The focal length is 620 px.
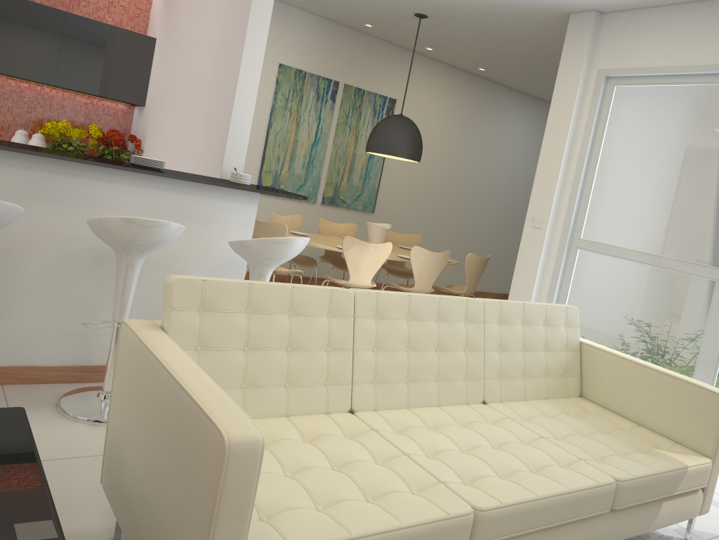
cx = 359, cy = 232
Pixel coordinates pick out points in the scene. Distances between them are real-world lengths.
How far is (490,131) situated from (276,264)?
641 centimetres

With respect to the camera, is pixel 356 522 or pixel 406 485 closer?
pixel 356 522

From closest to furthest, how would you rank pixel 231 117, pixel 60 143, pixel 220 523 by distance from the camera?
pixel 220 523 → pixel 231 117 → pixel 60 143

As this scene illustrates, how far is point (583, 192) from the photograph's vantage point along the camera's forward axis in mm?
5321

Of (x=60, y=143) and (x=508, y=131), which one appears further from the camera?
(x=508, y=131)

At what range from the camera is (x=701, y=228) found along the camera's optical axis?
4512 millimetres

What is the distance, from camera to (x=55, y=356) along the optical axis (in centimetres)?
332

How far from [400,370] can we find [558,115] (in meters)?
3.56

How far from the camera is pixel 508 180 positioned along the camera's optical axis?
9.56 meters

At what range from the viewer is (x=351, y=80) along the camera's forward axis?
7670 millimetres

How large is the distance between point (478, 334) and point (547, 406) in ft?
1.80

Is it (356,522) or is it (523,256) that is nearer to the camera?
(356,522)

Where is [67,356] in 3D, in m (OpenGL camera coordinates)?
(-1.58, -0.66, -3.35)

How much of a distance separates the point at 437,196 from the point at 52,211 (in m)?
6.23

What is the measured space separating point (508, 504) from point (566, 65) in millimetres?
4349

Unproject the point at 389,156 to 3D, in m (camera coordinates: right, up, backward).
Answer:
(0.33, 0.85, -6.86)

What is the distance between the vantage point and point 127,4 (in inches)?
240

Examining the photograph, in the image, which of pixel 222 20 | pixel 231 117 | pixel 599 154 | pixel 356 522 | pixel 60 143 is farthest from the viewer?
pixel 60 143

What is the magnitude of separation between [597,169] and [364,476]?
404cm

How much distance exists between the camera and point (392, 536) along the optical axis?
1.74 meters

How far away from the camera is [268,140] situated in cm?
717

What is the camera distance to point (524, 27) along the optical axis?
617 centimetres

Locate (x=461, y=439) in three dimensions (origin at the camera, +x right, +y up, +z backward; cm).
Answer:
(41, -82, -249)
